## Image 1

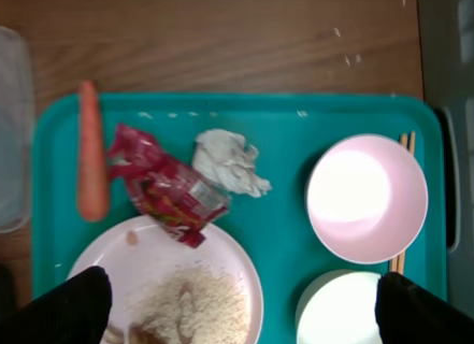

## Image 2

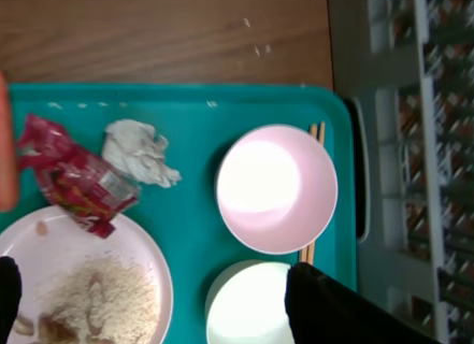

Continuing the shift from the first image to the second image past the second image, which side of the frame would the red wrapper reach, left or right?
left
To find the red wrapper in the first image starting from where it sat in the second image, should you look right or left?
right
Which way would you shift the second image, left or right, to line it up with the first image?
right
